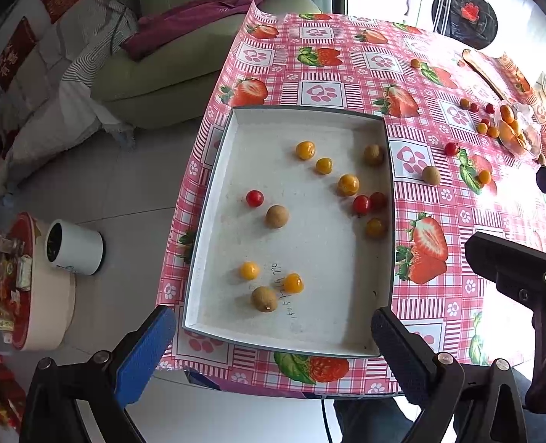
distance camera the spot at (137, 163)
Use centimeters. Roughly is fine. Leave out the unit. -> 109
Could you check which is nearer to the camera, the spot at (139, 184) or the spot at (396, 132)? -> spot at (396, 132)
how far away is the spot at (222, 373) from the camera in this shot
Use centimeters. Roughly is fine. Leave out the unit. -> 23
